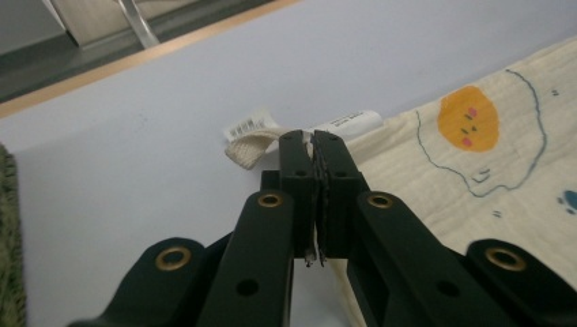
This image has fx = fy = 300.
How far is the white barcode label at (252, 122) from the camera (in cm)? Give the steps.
Actual size ~ 3.0 cm
Edge pixels: (223, 132), (271, 117)
Size in pixels = sqrt((271 - 223)**2 + (132 - 117)**2) = 50 px
Distance = focal length * actual size / size in pixels = 300 * 3.0 / 50 = 18.0 cm
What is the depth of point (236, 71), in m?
0.201
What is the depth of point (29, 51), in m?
1.153
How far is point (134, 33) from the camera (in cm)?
126.7
